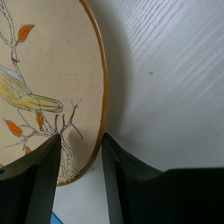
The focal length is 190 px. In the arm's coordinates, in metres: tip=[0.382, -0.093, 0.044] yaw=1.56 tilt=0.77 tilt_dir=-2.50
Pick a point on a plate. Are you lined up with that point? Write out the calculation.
Plate: pixel (30, 70)
Spot straight below the gripper: (83, 135)
Error right in the picture ~ -0.053 m
Error up in the picture ~ 0.051 m
Picture right, in the arm's axes = (cos(yaw), sin(yaw)) = (cos(1.56), sin(1.56)) = (0.011, 1.000)
Picture up, in the arm's axes = (-sin(yaw), cos(yaw)) = (-1.000, 0.011)
Move = error right * picture right + error up * picture up = -0.053 * (0.011, 1.000) + 0.051 * (-1.000, 0.011) = (-0.052, -0.052) m
Goal = tip + move = (0.382, -0.093) + (-0.052, -0.052) = (0.330, -0.145) m
Length of the move = sqrt((-0.052)**2 + (-0.052)**2) = 0.074 m
Lined up (within 0.02 m)? 0.074 >= 0.02, so no
